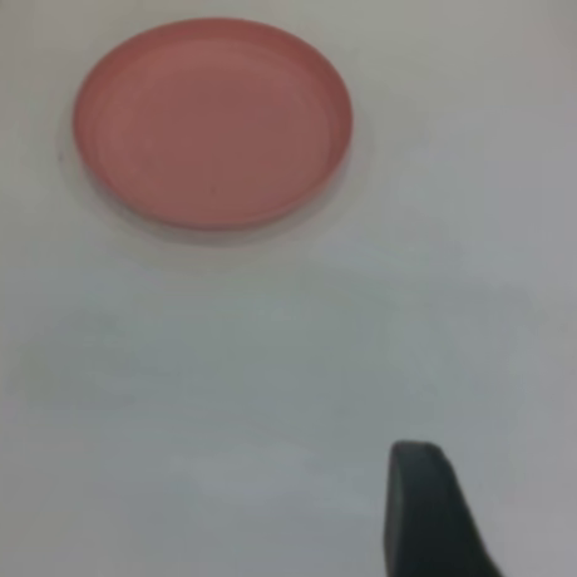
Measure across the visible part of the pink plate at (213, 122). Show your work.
Real size ≈ 20.4 cm
Edges: (74, 124), (351, 124)
Size in pixels = 351 − 74 = 277 px
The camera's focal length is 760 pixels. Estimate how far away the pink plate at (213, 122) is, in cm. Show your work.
Depth = focal length × real size / size in pixels = 760 × 20.4 / 277 = 56.0 cm
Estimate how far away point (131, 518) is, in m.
0.43
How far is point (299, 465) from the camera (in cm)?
44.1
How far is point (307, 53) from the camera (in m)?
0.60
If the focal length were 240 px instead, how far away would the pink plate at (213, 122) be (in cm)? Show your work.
Depth = focal length × real size / size in pixels = 240 × 20.4 / 277 = 17.7 cm
